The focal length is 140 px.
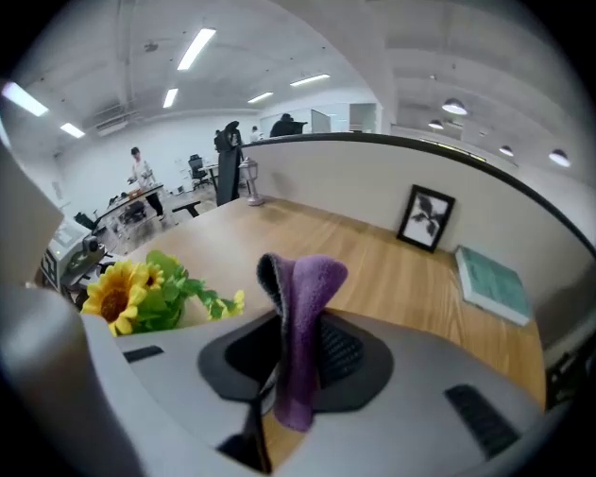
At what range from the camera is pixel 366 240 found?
13.86 inches

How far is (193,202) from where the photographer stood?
96.1 centimetres

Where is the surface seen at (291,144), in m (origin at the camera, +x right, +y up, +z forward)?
(-0.023, 0.327, 0.436)

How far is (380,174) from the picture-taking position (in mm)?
325

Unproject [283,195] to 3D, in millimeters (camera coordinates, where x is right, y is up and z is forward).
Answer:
(-60, 181, 586)

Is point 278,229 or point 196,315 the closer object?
point 196,315

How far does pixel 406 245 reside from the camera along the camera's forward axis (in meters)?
0.33

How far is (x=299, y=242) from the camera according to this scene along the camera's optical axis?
1.175 feet

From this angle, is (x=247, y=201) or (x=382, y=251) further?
(x=247, y=201)

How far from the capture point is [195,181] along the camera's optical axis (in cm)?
368.0

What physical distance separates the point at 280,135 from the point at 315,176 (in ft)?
2.85

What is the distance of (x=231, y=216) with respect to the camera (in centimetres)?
49.7

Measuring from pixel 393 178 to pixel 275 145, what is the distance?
421mm

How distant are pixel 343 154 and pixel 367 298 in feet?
1.21

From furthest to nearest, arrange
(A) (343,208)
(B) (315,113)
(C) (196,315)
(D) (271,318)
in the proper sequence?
(B) (315,113) > (A) (343,208) > (C) (196,315) > (D) (271,318)

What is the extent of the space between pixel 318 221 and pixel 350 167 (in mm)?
186

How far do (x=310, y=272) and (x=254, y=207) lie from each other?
515 mm

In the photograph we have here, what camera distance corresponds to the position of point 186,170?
3.44m

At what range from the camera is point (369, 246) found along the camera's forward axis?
0.33 m

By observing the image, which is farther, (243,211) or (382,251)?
(243,211)

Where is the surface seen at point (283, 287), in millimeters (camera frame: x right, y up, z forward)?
(-9, -32, 90)

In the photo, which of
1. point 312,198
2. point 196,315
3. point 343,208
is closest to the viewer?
point 196,315

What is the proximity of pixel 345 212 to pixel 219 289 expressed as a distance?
0.41 metres
